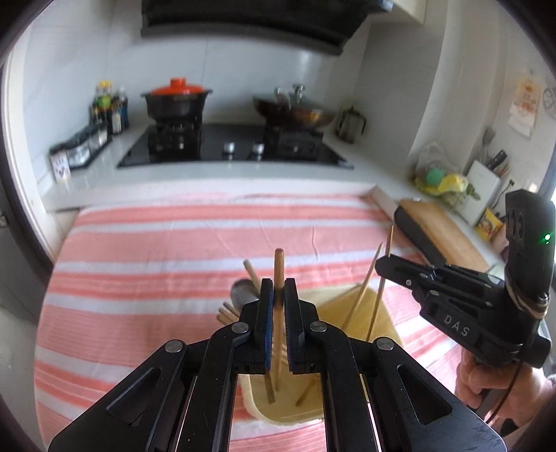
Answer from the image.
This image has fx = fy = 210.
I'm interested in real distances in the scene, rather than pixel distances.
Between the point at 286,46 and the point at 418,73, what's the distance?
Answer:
Straight line: 23.3 inches.
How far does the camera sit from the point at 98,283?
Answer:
Depth: 10.6 inches.
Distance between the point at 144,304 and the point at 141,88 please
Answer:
Somewhere around 36.2 inches.
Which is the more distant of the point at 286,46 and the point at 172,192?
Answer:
The point at 286,46 sits farther back.
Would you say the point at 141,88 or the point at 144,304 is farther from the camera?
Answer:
The point at 141,88 lies farther out.
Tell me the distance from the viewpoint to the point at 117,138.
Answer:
The point at 117,138 sits about 24.3 inches away.
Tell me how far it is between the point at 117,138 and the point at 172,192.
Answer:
Just about 19.5 inches.
